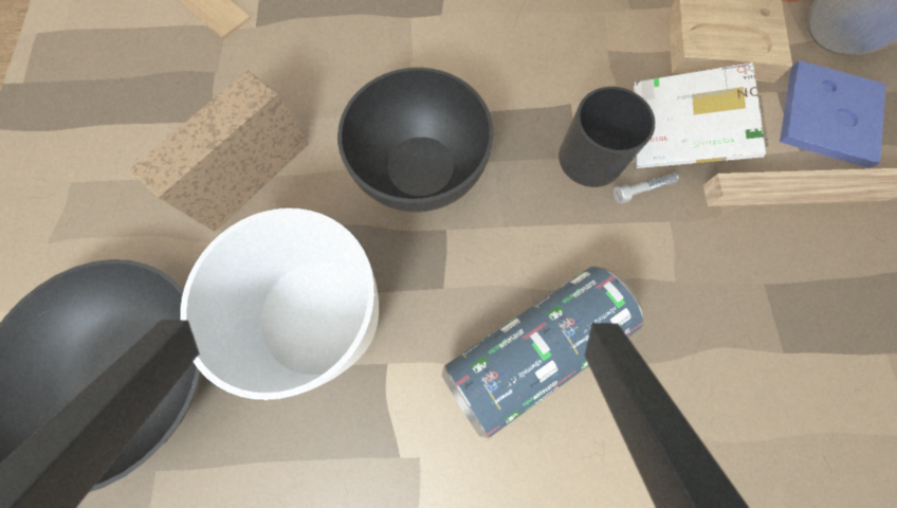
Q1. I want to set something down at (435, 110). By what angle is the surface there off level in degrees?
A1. 54°.

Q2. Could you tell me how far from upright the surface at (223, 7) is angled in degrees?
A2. 90°.

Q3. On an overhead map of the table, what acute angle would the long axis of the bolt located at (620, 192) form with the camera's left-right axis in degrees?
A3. 18°.

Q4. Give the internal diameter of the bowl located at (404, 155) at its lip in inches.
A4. 4.2 inches.

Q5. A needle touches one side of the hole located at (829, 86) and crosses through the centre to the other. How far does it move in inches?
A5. 0.5 inches.

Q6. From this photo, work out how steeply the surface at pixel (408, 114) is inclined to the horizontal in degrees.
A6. 49°.

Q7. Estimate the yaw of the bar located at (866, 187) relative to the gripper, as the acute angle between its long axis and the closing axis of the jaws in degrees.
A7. 2°.

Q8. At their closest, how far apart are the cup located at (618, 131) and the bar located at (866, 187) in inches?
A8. 2.6 inches.

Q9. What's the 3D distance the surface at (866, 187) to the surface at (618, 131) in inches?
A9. 7.6 inches.

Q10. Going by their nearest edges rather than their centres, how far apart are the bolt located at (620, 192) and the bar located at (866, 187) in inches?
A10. 1.0 inches.

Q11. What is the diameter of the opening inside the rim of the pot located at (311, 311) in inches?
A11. 4.2 inches.

